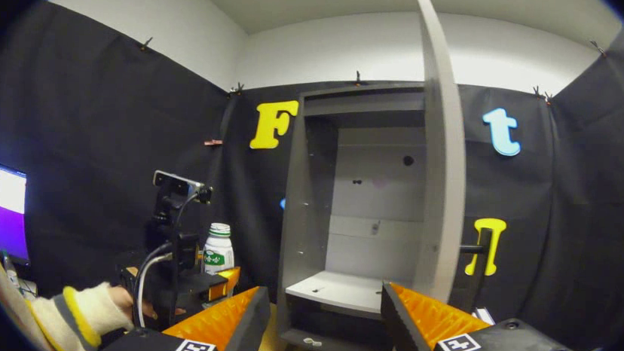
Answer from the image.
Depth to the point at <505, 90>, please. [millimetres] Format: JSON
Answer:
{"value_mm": 694}
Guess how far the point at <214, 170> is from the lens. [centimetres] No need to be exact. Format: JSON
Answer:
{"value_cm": 106}
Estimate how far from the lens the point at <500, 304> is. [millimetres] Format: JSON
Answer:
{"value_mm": 575}
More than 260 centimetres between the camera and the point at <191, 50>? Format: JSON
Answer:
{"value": false}
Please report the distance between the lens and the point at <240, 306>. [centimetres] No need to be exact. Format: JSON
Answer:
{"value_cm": 11}
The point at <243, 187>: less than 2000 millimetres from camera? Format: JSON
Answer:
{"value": true}
